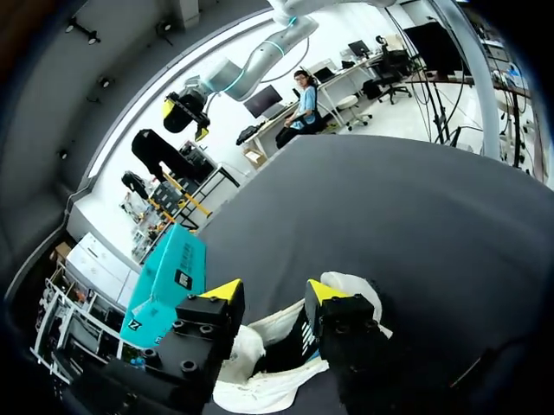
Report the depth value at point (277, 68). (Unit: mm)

2552 millimetres.

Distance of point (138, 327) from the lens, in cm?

30.1 centimetres.

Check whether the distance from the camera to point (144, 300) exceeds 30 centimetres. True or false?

True.

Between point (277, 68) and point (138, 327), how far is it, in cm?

368.0 centimetres.

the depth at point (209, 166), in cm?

255.1 centimetres.

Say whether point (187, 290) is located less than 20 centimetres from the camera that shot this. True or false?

False.

